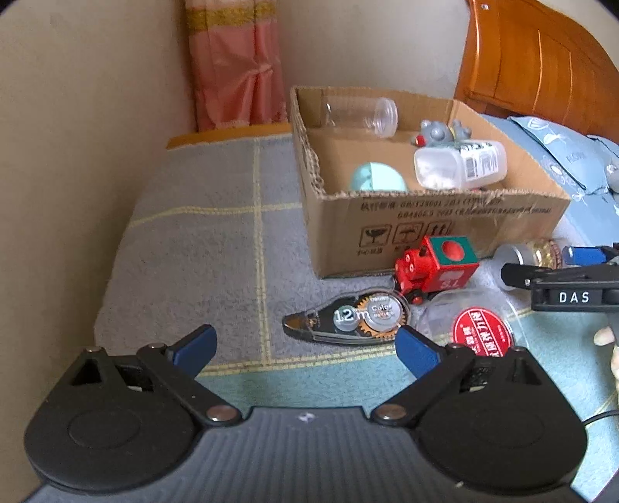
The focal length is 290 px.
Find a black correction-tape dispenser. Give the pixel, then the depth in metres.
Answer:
[350,315], 0.185 metres

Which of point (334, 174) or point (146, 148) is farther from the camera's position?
point (146, 148)

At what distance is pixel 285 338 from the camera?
0.180 metres

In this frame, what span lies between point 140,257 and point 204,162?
0.484ft

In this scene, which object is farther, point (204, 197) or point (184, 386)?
point (204, 197)

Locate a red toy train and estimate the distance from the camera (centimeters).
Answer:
[435, 267], 16.4 centimeters

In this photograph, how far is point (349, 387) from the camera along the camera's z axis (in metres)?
0.161

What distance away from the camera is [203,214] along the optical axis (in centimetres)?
25.0

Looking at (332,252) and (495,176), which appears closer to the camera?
(332,252)

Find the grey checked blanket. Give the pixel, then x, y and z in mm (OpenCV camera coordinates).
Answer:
(201,248), at (-86, -10, 224)

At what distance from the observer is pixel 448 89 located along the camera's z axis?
0.912m

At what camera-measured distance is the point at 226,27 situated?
18.01 inches

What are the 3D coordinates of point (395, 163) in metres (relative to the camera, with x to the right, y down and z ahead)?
(0.098, -0.107, 0.297)

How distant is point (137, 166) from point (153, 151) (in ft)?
0.229

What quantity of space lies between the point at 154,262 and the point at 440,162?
25.9 centimetres

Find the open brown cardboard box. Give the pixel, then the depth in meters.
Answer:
[426,226], 0.179 meters

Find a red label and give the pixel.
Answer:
(478, 333)

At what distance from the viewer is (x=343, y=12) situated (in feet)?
2.249

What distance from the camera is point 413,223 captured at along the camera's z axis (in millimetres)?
176

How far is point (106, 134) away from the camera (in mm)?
264

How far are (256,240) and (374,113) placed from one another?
0.232m

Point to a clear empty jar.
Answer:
(362, 112)

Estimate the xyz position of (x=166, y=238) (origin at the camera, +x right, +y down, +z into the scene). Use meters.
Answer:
(-0.122, -0.019, 0.229)
